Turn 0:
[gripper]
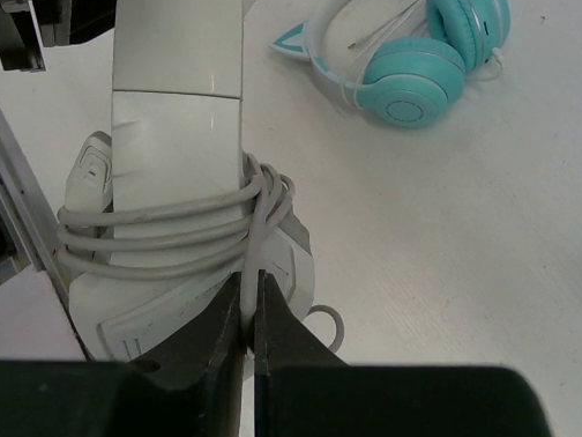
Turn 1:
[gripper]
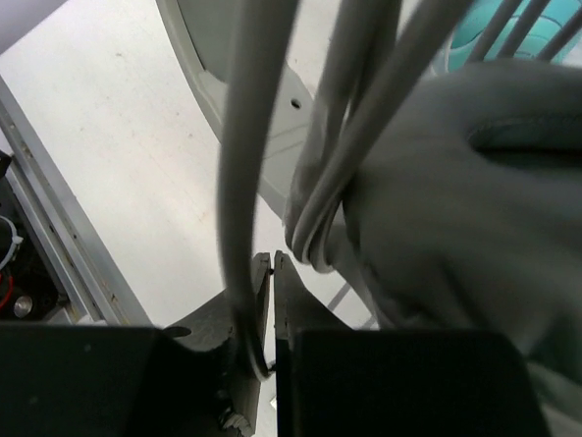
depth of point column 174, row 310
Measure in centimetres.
33.1 cm
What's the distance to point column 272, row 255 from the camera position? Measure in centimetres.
32.8 cm
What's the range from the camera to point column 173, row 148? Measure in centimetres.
39.1 cm
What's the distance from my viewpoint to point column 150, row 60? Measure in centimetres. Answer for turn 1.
44.3 cm
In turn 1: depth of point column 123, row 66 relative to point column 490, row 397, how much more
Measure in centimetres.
42.1 cm
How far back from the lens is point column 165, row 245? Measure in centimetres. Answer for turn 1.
35.5 cm
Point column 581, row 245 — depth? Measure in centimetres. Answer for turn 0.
40.4 cm
